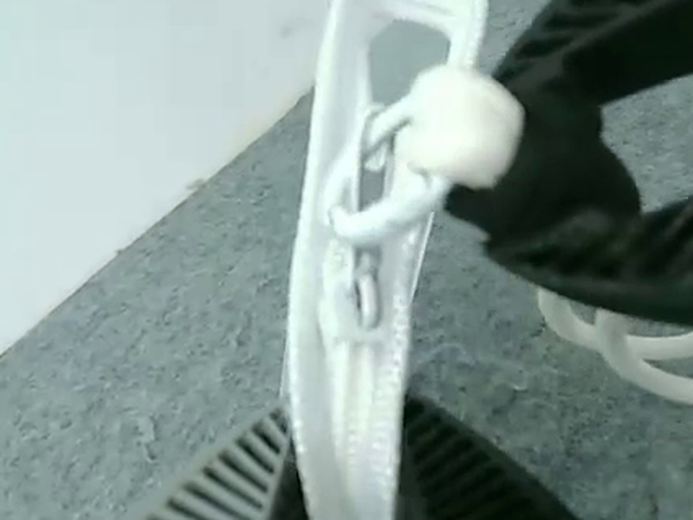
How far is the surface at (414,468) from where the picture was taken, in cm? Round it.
About 11 cm.

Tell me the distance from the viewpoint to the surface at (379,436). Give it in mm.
About 115 mm.

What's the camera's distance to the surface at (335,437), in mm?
About 116 mm.

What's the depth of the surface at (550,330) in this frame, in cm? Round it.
About 28 cm.

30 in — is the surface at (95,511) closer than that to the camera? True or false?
True.

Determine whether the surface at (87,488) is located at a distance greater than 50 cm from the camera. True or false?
False.

